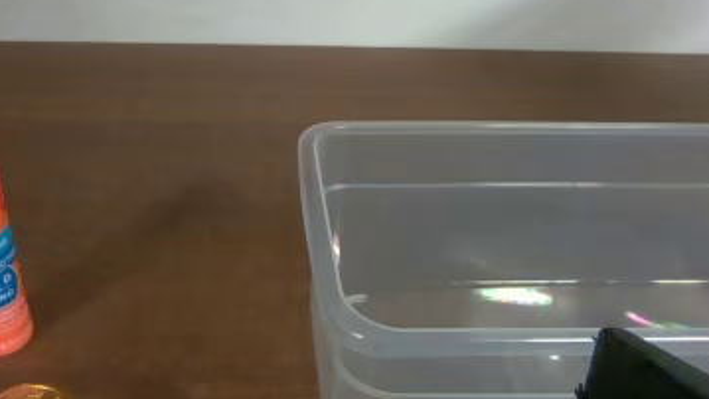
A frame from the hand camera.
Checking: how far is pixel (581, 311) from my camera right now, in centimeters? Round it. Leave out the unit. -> 36
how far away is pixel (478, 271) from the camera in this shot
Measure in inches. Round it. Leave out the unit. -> 14
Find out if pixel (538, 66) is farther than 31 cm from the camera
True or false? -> true
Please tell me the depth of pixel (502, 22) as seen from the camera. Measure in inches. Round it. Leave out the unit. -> 25
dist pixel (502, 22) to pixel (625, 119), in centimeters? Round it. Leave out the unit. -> 16
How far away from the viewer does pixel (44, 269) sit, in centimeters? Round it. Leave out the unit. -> 34
